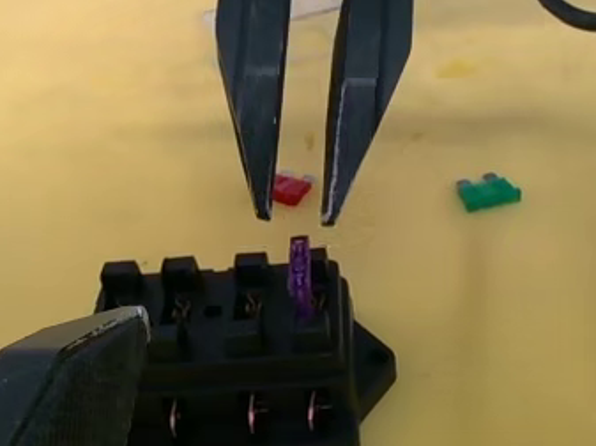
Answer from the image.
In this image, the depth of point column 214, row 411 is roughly 15.7 cm.
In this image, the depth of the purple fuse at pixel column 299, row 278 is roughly 15.8 cm.
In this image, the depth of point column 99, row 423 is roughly 8.1 cm.
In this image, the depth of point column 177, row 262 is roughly 17.1 cm.
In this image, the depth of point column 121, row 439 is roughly 9.0 cm.
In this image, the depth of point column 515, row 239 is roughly 20.7 cm.
